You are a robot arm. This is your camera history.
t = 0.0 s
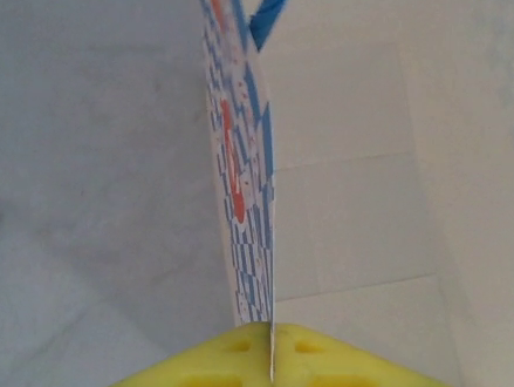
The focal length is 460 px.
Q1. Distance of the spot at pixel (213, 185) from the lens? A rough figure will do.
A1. 352 mm

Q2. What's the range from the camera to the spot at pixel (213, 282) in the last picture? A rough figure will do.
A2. 344 mm

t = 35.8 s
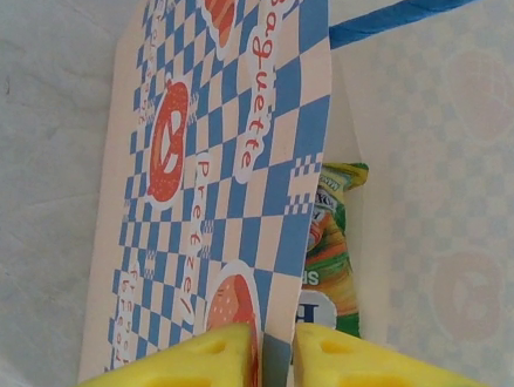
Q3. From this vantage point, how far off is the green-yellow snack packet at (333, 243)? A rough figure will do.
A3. 323 mm

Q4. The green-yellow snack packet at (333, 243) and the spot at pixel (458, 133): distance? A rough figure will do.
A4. 111 mm

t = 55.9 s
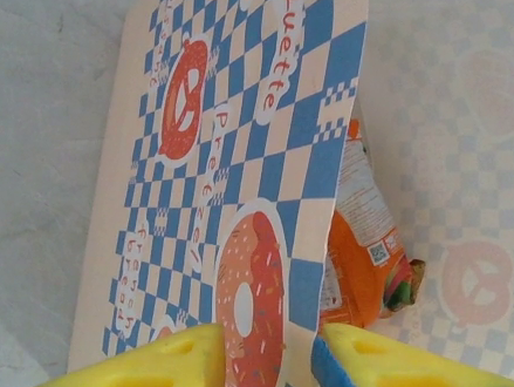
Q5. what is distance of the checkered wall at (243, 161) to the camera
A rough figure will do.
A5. 136 mm

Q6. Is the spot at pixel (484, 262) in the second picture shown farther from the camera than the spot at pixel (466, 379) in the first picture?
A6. no

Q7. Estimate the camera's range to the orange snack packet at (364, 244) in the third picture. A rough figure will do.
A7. 280 mm

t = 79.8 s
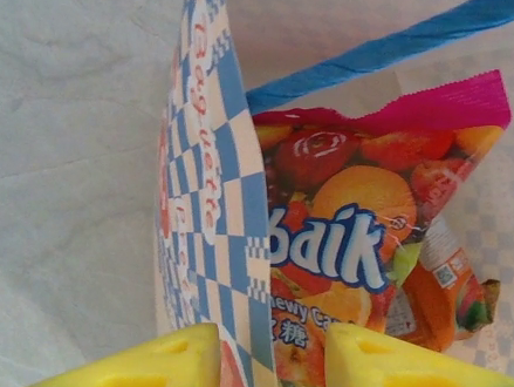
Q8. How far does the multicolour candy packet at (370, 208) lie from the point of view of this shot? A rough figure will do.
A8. 190 mm

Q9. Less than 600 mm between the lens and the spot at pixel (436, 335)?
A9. yes

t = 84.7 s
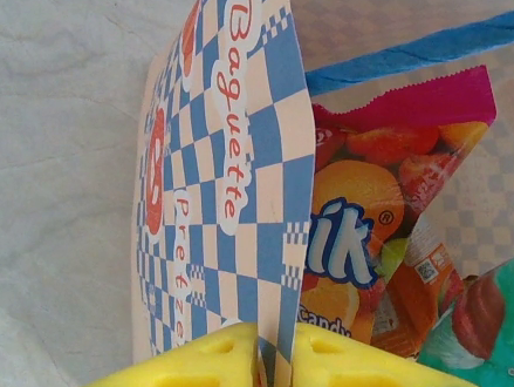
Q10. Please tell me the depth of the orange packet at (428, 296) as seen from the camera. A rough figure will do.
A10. 293 mm

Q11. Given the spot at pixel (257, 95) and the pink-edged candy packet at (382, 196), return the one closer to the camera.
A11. the spot at pixel (257, 95)

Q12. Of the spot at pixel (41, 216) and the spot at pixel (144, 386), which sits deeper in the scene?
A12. the spot at pixel (41, 216)

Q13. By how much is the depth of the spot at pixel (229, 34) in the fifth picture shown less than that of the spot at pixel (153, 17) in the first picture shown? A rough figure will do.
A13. 250 mm

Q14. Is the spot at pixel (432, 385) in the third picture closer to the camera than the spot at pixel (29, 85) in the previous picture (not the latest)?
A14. yes

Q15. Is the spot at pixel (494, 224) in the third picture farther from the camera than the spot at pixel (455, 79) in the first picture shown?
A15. no

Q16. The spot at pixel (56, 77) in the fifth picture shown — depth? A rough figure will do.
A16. 322 mm

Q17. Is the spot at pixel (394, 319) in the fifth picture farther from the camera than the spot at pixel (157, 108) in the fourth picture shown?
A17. no

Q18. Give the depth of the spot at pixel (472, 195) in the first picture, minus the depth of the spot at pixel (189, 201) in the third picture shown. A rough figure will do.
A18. 175 mm

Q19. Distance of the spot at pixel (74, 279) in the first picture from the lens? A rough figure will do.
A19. 345 mm

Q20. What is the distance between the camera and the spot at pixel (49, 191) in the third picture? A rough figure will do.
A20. 317 mm

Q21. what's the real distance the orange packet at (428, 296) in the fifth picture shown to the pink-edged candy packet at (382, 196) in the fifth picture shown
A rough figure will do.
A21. 133 mm

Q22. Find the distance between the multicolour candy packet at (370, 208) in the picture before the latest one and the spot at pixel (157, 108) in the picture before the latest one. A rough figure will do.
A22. 213 mm

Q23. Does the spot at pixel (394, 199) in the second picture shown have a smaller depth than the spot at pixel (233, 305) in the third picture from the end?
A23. no

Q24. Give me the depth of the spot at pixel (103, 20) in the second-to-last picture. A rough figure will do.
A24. 338 mm

